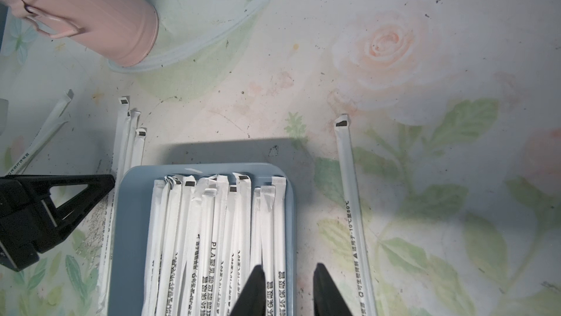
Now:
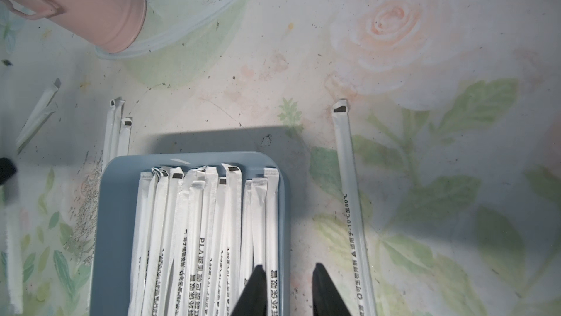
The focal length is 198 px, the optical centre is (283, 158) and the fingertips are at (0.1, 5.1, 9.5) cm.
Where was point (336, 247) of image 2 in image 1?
[339, 249]
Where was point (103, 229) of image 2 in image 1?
[119, 235]
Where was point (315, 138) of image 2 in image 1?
[318, 149]
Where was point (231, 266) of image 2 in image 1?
[241, 268]
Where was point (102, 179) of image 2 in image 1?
[119, 187]
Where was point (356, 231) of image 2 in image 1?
[357, 235]
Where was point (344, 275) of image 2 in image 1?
[346, 275]
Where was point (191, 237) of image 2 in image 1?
[204, 241]
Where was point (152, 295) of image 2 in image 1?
[166, 296]
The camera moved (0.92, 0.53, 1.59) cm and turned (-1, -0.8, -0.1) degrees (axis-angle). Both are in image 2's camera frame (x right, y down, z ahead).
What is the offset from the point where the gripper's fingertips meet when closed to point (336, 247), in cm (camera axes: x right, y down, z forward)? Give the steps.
Match in image 1: (339, 249)
Lens distortion: small
With the camera's turn undone = (339, 249) rotated by (1, 0.8, 0.1) degrees = (341, 245)
Disparity in x = 341 - 336 = 5 px, too small to triangulate
Depth by eye ~ 16.7 cm
Right of the camera ~ 4.5 cm
Down from the camera ~ 6.9 cm
From the fingertips = (right, down, depth) - fingertips = (4.5, 6.9, 16.7) - (0.1, 5.1, 9.5) = (4.4, 1.8, 7.2) cm
Between the fingers? no
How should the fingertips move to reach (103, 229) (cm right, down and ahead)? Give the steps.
Match in image 1: (119, 235)
Lens distortion: small
With the camera's turn undone = (119, 235) rotated by (1, 0.8, 0.1) degrees = (125, 230)
Disparity in x = 125 - 103 = 22 px
Pixels from centre = 125 - 283 = -158 px
Depth = (focal length * move right - pixels from centre * move ahead) / disparity = (198 * 0.92 - (-158) * 1.59) / 22 = (182.16 - (-251.22)) / 22 = 433.38 / 22 = 19.7 cm
Right of the camera ~ -18.0 cm
Down from the camera ~ 6.6 cm
From the fingertips = (right, down, depth) - fingertips = (-18.0, 6.6, 19.7) - (0.1, 5.1, 9.5) = (-18.1, 1.5, 10.2) cm
Between the fingers? no
